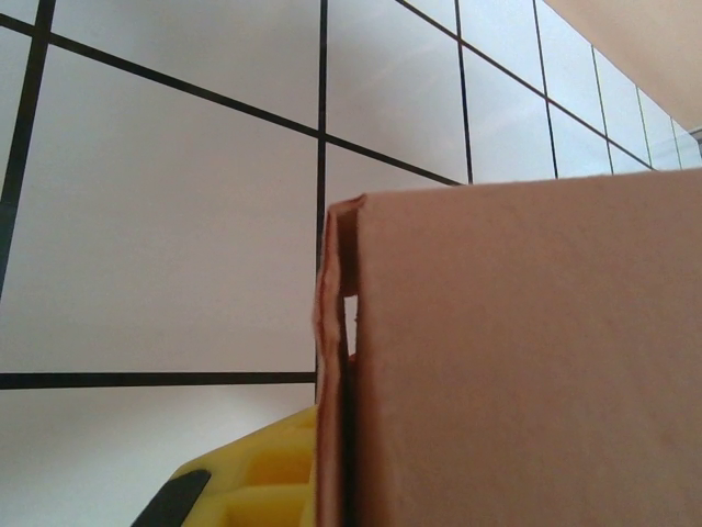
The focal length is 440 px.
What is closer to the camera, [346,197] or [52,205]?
[52,205]

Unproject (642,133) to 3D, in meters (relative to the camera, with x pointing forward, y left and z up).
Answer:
(0.443, -0.303, 0.137)

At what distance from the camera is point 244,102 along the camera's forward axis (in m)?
0.166

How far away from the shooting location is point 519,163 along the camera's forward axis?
0.925 feet

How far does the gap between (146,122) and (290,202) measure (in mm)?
57

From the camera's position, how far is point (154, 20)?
15.1 cm

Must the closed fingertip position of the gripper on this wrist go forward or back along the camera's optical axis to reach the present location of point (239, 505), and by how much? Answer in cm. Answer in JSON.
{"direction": "back", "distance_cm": 3.7}

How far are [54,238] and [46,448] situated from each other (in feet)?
0.183

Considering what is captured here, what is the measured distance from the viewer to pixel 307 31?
0.632 feet

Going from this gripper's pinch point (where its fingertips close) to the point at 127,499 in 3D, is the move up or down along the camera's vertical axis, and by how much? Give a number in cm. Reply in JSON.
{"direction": "down", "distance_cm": 3.1}

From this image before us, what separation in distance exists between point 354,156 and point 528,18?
0.786 feet

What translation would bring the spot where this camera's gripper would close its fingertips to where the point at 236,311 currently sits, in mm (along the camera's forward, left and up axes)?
(55, 40, 19)

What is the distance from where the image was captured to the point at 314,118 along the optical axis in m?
0.185

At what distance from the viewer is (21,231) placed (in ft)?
0.382

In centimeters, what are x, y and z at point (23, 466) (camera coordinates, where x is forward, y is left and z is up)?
(10.8, 8.1, -5.0)

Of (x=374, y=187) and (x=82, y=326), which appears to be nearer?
(x=82, y=326)

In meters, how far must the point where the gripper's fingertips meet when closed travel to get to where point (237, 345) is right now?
0.066

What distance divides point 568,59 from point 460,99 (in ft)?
0.591

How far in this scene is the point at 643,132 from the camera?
44.6cm

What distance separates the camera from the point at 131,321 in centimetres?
12.8

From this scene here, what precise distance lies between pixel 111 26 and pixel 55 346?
0.103 metres

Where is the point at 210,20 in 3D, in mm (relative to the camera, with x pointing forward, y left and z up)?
(164, 53, 93)

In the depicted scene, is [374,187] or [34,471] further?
[374,187]

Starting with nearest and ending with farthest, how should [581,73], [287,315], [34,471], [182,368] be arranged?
[34,471] < [182,368] < [287,315] < [581,73]

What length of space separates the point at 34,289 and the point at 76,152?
4.2cm

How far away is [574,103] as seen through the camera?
1.159ft

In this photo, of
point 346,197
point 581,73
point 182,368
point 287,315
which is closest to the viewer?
point 182,368
